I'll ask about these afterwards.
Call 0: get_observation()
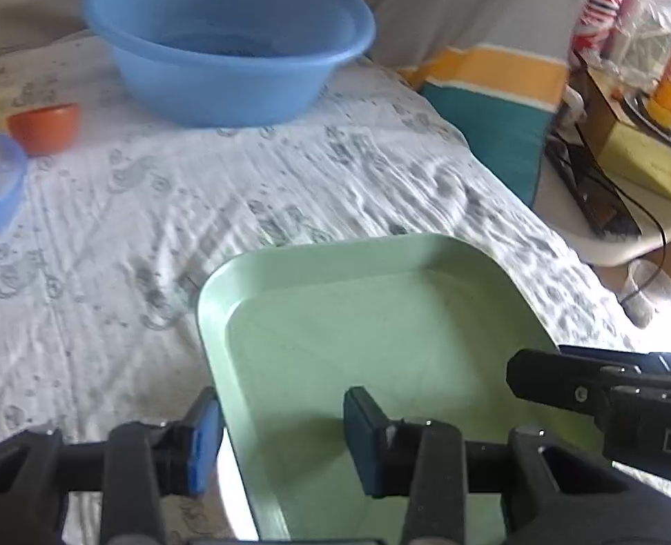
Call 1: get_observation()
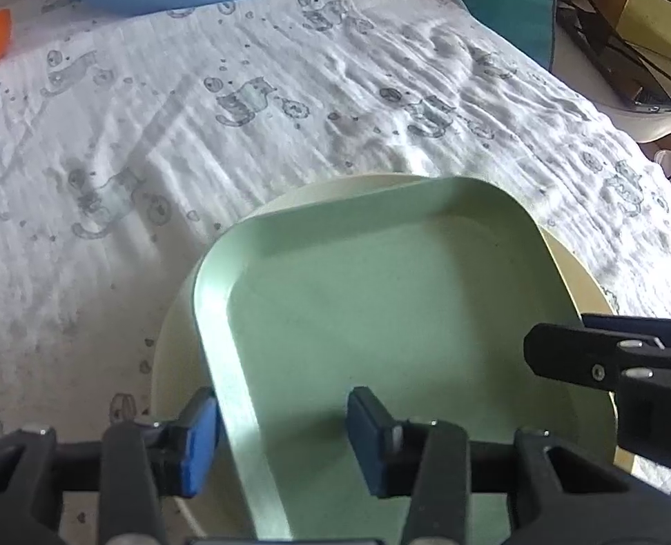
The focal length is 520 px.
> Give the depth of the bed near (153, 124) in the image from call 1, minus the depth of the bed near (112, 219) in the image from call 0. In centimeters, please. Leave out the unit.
-7.5
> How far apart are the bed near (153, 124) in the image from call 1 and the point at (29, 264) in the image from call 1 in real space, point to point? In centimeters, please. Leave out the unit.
11.0
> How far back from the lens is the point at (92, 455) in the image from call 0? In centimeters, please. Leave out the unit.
8.7
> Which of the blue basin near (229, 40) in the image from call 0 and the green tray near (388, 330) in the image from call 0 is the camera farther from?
blue basin
